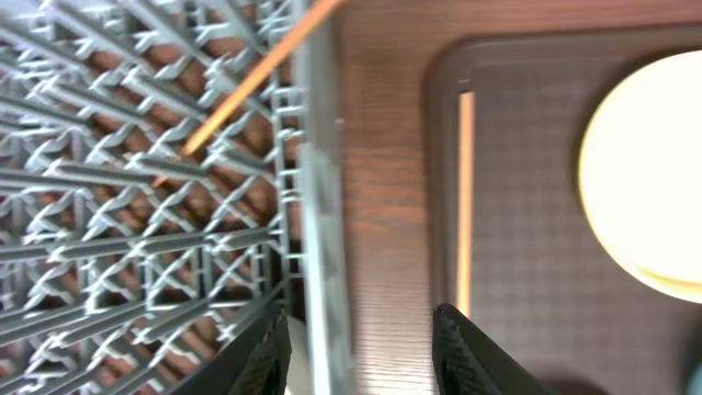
Where is the thin wooden chopstick at (466,100) left-right relative to the gripper fingers, and how far?
Roughly 92 millimeters to the right for the thin wooden chopstick at (466,100).

Does the hand have to go higher or lower in its camera image to point at the thin wooden chopstick at (466,100)?
It's up.

I need the approach-axis distance from the fingertips to the thin wooden chopstick at (466,100).
Roughly 224 millimeters.

